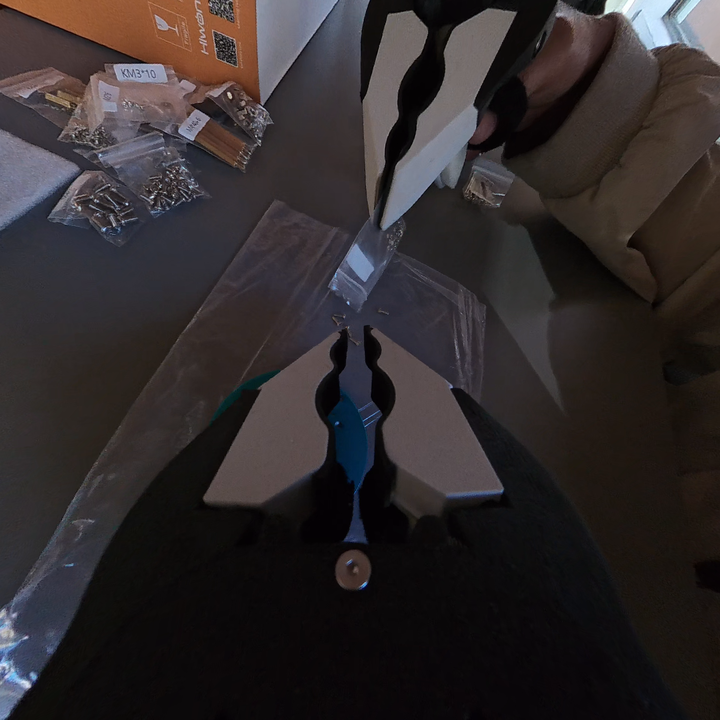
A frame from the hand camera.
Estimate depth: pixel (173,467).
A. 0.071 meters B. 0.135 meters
A
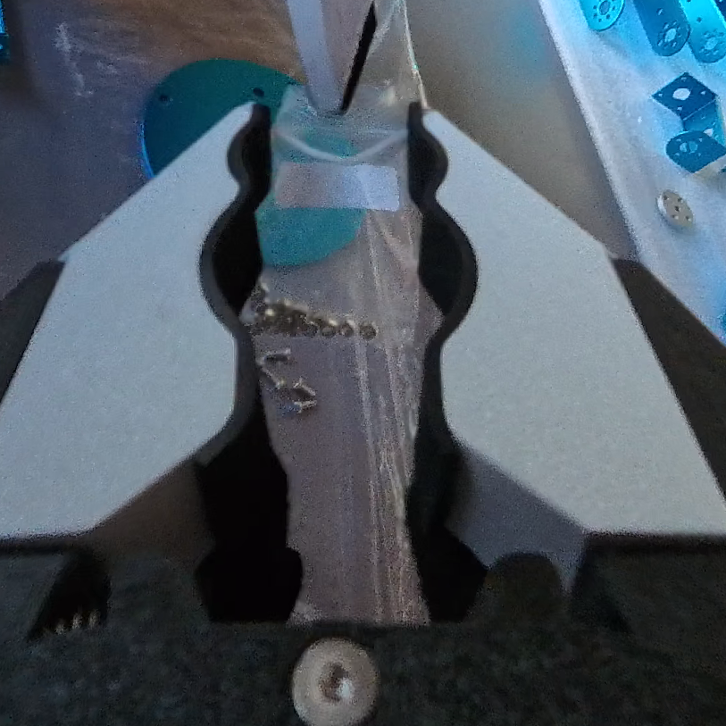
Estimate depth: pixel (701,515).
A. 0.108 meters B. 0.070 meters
B
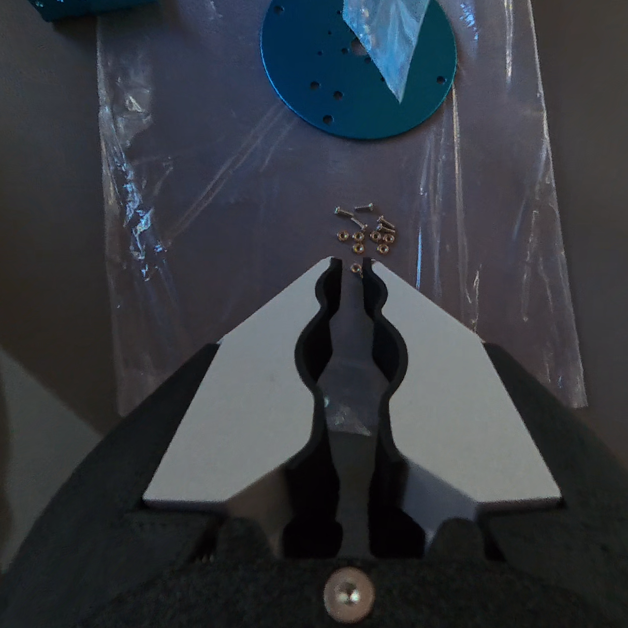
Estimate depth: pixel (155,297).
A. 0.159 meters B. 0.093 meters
A
